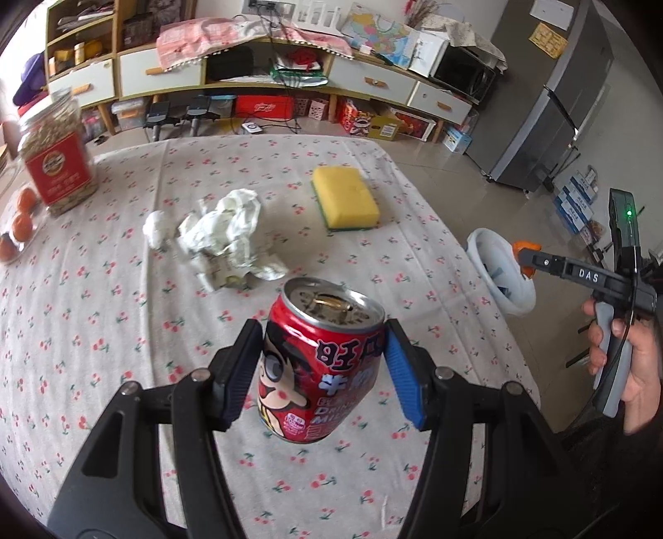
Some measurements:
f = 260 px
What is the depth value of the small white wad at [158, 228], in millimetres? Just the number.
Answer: 208
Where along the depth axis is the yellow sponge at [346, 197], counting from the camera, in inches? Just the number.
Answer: 11.2
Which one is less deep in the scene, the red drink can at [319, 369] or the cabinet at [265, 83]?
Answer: red drink can
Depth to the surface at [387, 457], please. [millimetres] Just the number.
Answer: 160
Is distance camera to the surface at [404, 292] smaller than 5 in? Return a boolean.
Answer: false
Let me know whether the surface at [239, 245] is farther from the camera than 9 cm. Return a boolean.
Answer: true
